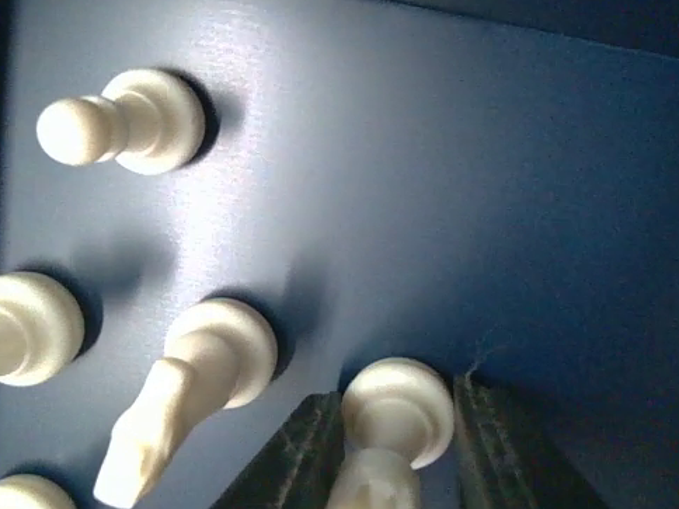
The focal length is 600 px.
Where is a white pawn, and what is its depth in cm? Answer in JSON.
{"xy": [138, 125], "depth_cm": 8.1}
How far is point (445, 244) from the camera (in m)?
0.092
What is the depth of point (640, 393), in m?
0.092
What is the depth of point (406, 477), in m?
0.080
